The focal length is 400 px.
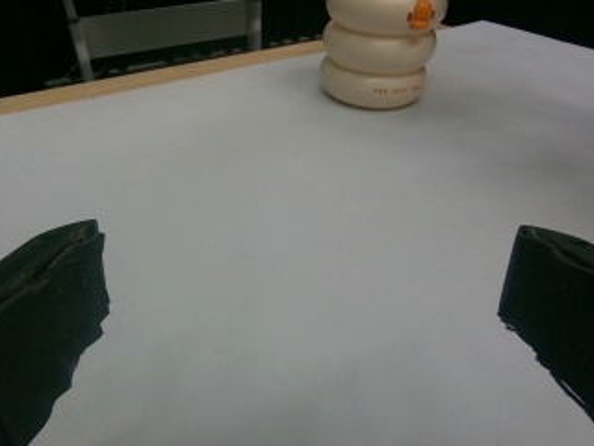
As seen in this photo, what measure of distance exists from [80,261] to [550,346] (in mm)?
93

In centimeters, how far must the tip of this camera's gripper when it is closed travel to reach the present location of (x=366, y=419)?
9.1

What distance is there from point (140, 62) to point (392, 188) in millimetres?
2094

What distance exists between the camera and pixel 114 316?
189mm

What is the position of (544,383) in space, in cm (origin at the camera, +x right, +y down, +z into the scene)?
(10.7, 7.0, 18.2)

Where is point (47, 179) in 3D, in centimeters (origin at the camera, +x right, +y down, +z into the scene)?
(-17.6, -3.1, 27.0)

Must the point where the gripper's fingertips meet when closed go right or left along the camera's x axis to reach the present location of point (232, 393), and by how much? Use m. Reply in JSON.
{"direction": "left", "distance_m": 0.028}

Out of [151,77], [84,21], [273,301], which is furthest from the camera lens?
[84,21]

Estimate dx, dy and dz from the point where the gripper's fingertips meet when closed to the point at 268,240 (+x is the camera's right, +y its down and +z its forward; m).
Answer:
(-0.018, 0.003, 0.124)

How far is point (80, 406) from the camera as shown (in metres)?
0.16

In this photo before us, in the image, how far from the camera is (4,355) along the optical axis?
54mm

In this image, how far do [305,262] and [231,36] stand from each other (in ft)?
5.88

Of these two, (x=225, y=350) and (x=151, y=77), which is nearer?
(x=225, y=350)

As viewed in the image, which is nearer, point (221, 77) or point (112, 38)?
point (221, 77)

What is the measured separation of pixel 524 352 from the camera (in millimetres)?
194

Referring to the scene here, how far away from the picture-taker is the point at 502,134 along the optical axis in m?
0.36

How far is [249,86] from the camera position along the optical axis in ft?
1.35

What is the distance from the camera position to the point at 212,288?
207 millimetres

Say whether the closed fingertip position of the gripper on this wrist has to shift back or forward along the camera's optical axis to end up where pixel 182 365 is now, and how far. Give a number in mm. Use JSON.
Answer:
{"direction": "forward", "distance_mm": 60}

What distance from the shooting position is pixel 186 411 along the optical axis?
0.16 m

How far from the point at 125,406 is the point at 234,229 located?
11.5 centimetres

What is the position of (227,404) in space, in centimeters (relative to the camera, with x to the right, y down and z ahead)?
(-2.9, 7.4, 16.3)

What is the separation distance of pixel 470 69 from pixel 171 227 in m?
0.41

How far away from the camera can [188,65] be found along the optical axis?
1.641ft

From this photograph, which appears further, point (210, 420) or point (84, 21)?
point (84, 21)

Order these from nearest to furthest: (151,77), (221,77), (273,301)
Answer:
(273,301), (221,77), (151,77)

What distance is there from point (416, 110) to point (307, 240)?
0.22 m
